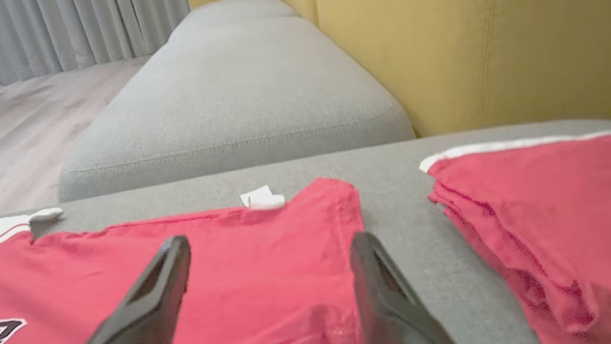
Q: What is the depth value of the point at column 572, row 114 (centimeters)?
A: About 55.0 centimeters
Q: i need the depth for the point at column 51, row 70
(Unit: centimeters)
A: About 334.4 centimeters
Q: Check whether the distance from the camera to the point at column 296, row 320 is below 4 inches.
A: No
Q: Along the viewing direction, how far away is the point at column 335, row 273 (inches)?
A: About 9.2 inches
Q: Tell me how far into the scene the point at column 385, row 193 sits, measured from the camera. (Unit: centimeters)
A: About 31.8 centimeters
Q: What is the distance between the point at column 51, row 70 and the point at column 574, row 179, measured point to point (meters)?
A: About 3.962 meters
